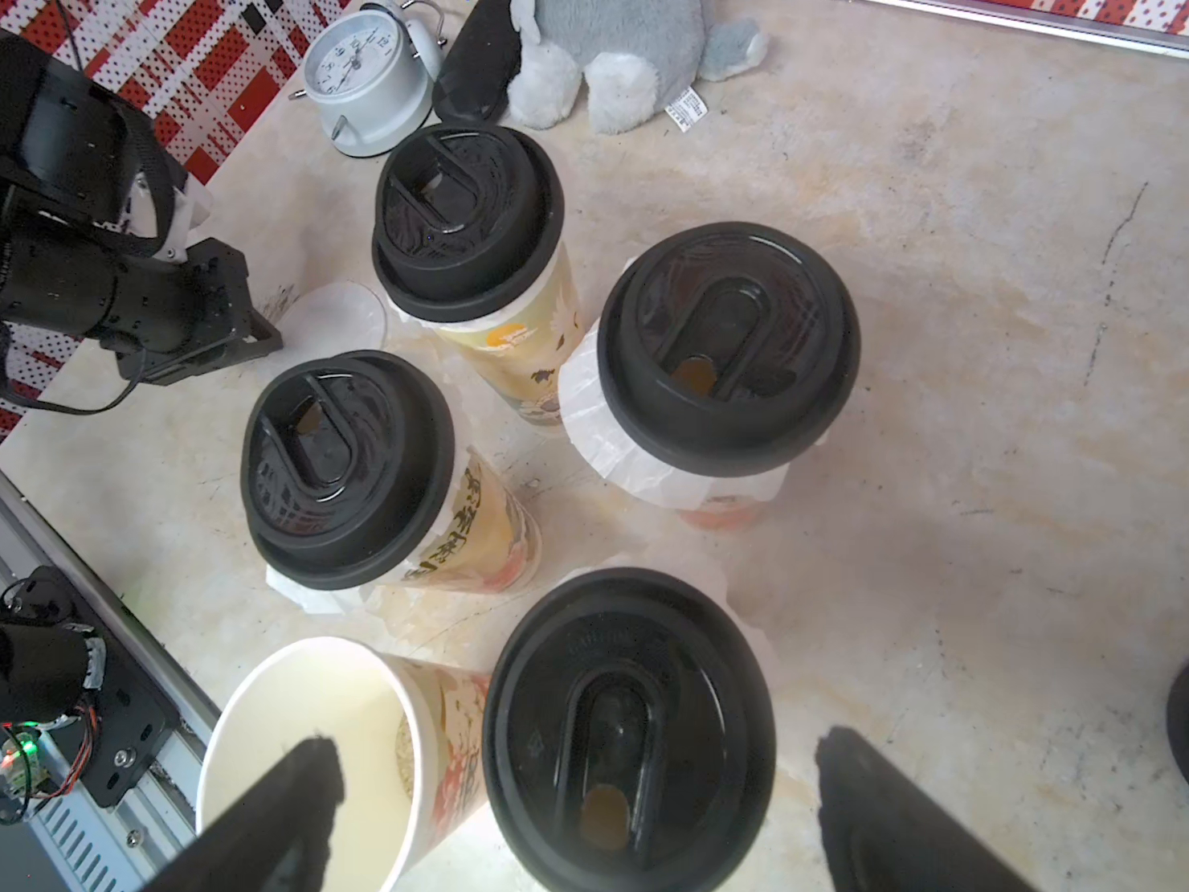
What does the black lid @ x=349, y=436 measure across? Use a full sentence. Answer: The black lid @ x=349, y=436 is approximately 82 mm in width.
What distance is the black lid @ x=349, y=436 from the camera at? Use a full sentence. Answer: The black lid @ x=349, y=436 appears at a camera distance of 202 mm.
